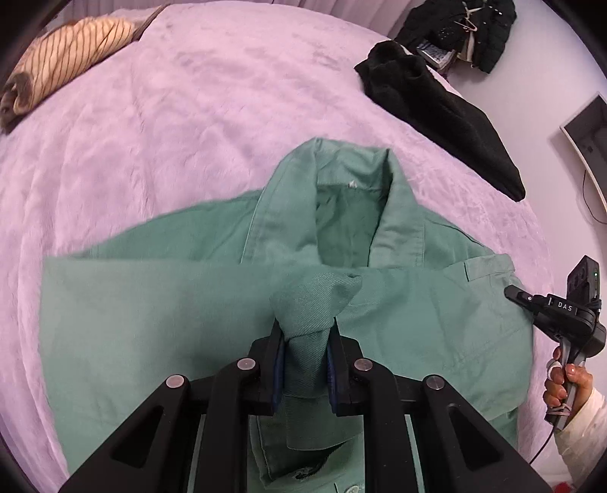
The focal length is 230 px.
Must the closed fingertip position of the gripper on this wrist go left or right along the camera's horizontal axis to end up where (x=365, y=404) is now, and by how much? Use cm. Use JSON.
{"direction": "right", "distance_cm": 1.9}

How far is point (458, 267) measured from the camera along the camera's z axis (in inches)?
8.51

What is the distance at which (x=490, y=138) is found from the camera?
35.4 cm

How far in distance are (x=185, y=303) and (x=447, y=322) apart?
0.707 ft

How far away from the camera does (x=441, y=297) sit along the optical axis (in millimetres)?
193

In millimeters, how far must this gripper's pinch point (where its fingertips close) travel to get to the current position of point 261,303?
33

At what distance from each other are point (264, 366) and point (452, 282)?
20.9 cm

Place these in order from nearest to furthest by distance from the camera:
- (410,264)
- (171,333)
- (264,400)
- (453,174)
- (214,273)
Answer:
(264,400)
(171,333)
(214,273)
(410,264)
(453,174)

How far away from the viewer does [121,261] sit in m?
0.123

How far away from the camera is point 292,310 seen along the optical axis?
0.103m

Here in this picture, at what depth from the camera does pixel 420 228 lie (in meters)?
0.207

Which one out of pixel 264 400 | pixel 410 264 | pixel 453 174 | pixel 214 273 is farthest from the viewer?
pixel 453 174

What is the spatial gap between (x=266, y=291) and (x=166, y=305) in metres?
0.066

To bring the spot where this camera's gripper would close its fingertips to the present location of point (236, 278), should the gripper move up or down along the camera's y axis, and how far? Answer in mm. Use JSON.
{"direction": "up", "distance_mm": 22}

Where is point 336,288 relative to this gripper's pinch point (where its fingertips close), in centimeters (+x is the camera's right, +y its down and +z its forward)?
(1.4, -2.1, -2.3)

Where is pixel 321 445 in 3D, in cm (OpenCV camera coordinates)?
(0.9, 10.3, 9.9)

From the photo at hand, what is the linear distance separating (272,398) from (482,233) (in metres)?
0.348

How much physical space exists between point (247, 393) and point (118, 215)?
17.4 cm

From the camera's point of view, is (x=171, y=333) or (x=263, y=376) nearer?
(x=263, y=376)

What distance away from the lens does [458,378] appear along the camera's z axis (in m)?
0.170

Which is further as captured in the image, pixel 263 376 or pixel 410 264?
pixel 410 264

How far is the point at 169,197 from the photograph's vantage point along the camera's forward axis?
0.157 meters

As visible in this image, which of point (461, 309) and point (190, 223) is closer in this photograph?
point (190, 223)

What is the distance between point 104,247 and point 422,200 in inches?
12.06

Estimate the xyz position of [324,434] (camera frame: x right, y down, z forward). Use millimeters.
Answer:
(10, 94, 100)

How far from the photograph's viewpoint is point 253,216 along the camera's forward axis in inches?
6.38

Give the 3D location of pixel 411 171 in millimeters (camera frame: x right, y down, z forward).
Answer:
(128, -106, 249)
